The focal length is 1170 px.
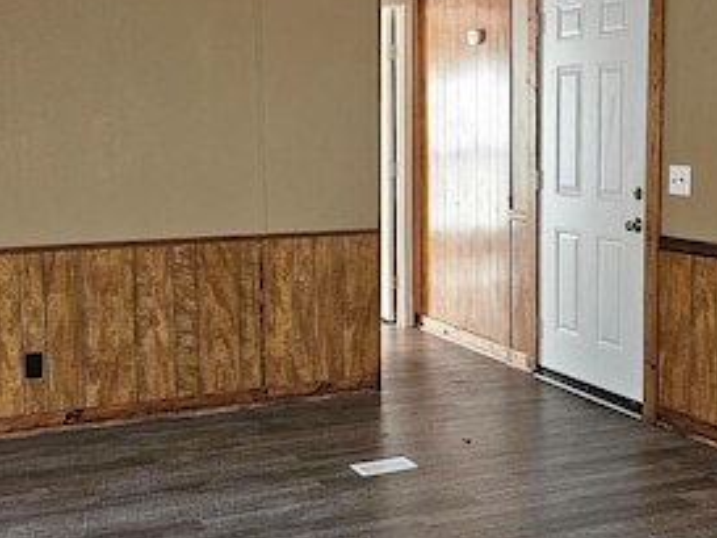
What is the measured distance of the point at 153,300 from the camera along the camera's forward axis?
221 inches

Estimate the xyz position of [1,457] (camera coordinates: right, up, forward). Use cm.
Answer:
(-151, -80, 504)

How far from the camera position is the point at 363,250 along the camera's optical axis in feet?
19.7

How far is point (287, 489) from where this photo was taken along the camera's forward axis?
4.54 meters

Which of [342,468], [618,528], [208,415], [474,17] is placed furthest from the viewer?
[474,17]

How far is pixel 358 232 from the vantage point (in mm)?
6004

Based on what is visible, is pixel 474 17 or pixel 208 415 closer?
pixel 208 415

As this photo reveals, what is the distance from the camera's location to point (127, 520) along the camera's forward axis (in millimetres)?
4230

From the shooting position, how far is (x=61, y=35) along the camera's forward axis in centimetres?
533

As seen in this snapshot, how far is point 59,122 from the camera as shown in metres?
5.38

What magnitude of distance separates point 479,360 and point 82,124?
2684 mm

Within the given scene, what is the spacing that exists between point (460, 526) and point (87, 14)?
290cm

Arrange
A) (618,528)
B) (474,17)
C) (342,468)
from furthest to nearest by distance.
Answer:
(474,17) > (342,468) > (618,528)

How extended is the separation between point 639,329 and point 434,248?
94.7 inches

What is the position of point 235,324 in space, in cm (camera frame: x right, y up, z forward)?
(-60, -27, 578)

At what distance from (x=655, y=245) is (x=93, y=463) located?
2.65m

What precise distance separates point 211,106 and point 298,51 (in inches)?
20.5

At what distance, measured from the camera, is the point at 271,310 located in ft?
19.2

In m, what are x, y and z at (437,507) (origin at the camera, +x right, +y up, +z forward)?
(0.29, -0.88, 4.29)

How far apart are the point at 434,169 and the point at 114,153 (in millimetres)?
2622

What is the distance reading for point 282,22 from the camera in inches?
225

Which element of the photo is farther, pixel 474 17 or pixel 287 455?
pixel 474 17

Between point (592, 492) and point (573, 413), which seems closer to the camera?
point (592, 492)
